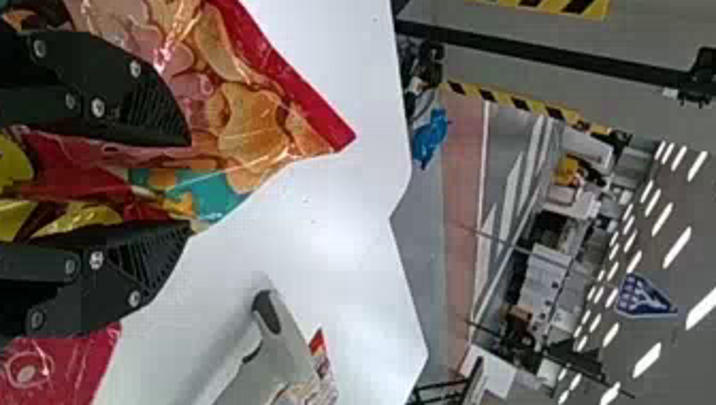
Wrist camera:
Input: The surface at (514, 175) farther than the surface at (463, 199) by?
Output: 195 cm.
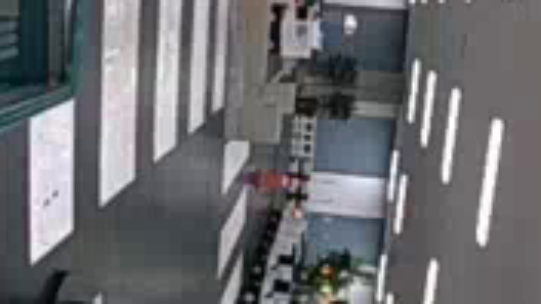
Input: The surface at (348, 216) farther than the surface at (490, 274) by?
Output: 747 cm.
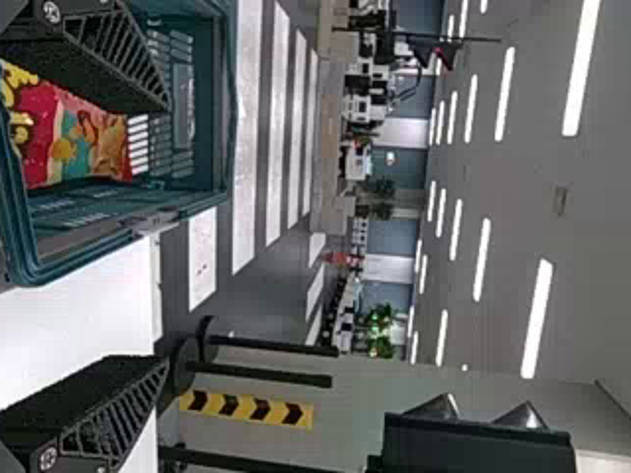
Input: The surface at (365, 328) farther than the surface at (545, 93) by?
Output: 643 cm.
